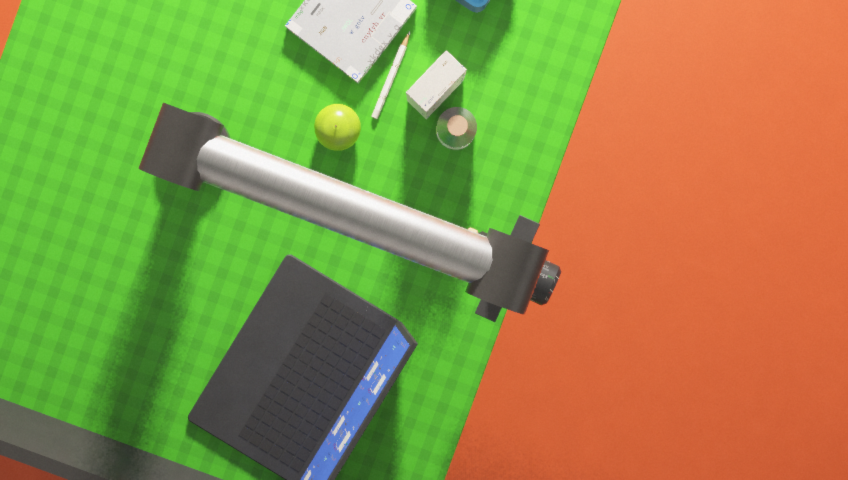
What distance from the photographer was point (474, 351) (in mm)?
2241

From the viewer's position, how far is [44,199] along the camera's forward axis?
223.7cm

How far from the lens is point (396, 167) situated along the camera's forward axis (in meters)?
2.235

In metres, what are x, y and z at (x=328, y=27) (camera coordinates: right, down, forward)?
(-0.149, -0.331, 2.206)

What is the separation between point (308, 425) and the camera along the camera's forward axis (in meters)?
2.231

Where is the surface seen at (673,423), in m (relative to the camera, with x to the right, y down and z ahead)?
(0.536, 0.394, 3.037)

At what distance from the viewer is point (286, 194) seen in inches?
69.03

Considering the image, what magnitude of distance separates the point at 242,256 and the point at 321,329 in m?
0.171

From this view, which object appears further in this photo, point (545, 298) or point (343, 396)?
point (343, 396)

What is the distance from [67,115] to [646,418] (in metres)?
1.437

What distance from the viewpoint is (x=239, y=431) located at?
7.325ft

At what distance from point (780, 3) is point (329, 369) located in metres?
1.397

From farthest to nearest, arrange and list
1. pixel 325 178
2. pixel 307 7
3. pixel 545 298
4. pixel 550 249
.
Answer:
pixel 550 249 → pixel 307 7 → pixel 545 298 → pixel 325 178

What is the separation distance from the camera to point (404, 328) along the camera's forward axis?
7.070 feet

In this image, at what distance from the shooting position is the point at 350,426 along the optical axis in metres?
2.109

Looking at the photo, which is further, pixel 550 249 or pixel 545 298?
pixel 550 249

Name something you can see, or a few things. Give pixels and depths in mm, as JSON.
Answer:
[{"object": "box", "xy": [436, 84], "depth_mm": 2070}]

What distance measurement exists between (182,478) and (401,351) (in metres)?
0.400
